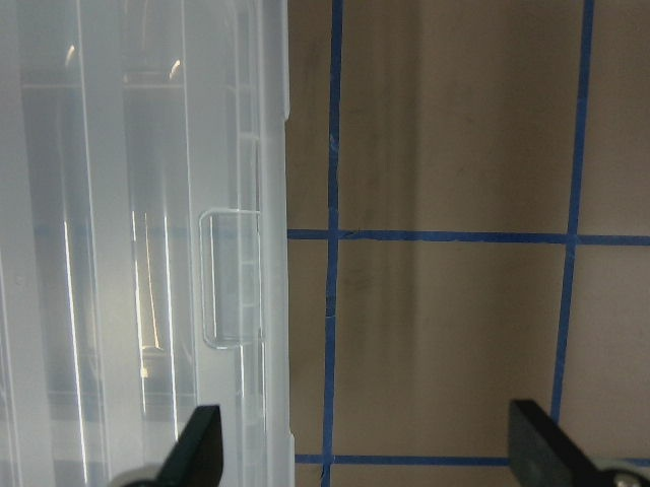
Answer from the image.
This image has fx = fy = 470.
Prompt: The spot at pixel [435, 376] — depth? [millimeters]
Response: I'd estimate 485mm.

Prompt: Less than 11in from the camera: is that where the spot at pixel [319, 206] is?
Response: Nope

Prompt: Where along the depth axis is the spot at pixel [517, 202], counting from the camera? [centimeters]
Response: The spot at pixel [517, 202] sits about 46.0cm away.

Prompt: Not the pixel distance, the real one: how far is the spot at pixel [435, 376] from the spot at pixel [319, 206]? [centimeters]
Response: Roughly 21.1cm in a straight line.

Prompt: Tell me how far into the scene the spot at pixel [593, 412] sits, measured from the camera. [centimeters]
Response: Its depth is about 49.2cm.

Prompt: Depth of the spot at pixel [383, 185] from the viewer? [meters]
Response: Looks like 0.457m.

